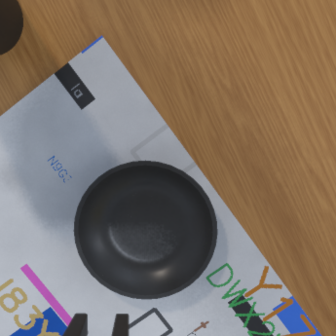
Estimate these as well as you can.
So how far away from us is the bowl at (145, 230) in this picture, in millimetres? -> 244 millimetres
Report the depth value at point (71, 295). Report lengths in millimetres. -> 255 millimetres
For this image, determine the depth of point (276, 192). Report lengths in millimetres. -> 247 millimetres
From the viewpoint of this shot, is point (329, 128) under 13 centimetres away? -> nope
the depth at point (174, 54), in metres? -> 0.235 metres
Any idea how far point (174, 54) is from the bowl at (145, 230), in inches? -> 4.7 inches
